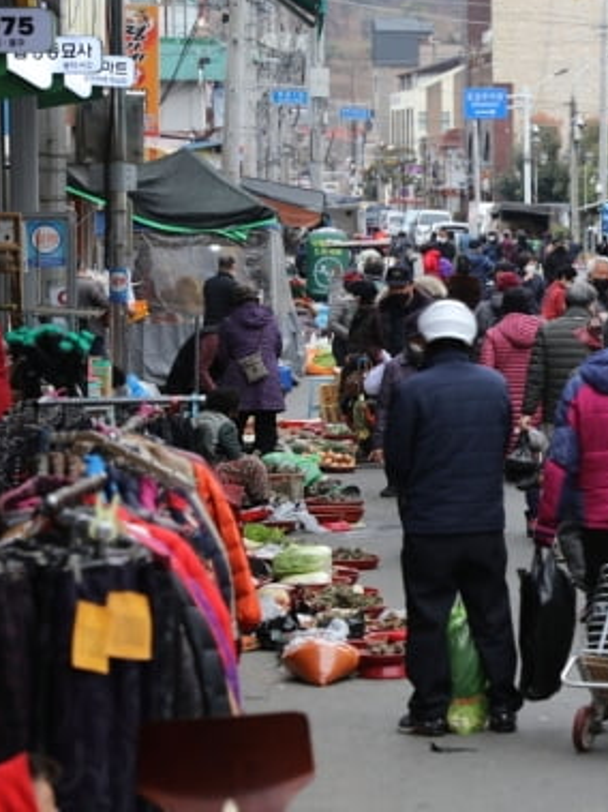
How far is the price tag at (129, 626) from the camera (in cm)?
598.2
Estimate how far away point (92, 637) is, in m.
5.902
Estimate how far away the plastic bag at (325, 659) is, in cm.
1156.2
